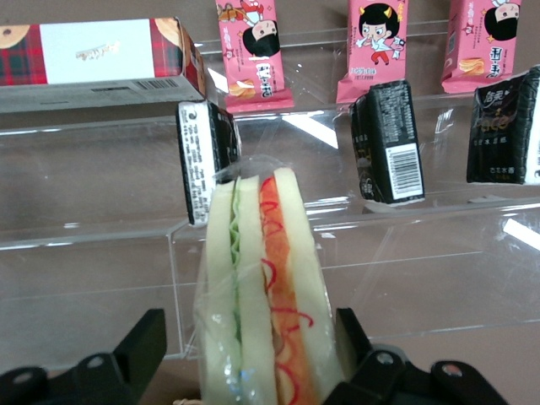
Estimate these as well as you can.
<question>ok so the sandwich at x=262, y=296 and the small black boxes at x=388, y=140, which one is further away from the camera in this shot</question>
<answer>the small black boxes</answer>
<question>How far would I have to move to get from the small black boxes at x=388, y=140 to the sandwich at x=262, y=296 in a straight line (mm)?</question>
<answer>~125 mm</answer>
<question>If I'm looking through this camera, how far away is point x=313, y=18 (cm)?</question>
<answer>~32.6 cm</answer>
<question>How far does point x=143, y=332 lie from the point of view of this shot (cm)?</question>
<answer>~12.0 cm</answer>
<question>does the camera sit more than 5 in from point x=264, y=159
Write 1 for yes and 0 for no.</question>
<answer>1</answer>
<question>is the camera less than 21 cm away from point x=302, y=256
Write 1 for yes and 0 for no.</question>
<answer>1</answer>
